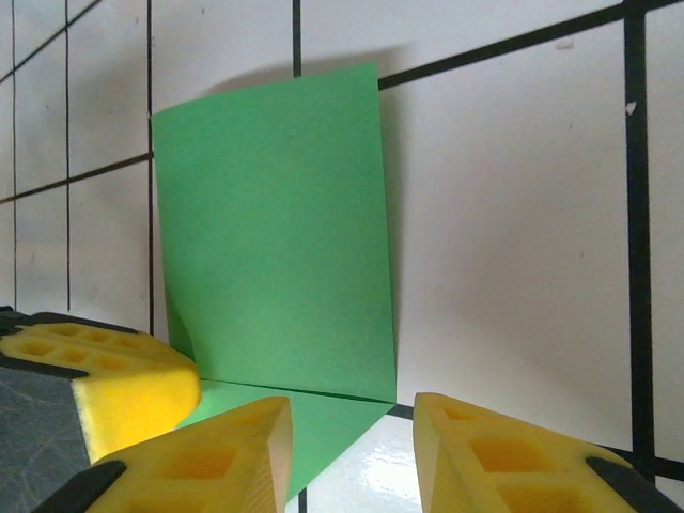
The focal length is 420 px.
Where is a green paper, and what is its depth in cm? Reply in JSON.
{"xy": [271, 181], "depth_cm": 14.3}
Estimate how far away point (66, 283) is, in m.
0.27
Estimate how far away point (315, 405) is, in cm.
14.2
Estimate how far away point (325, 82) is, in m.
0.13
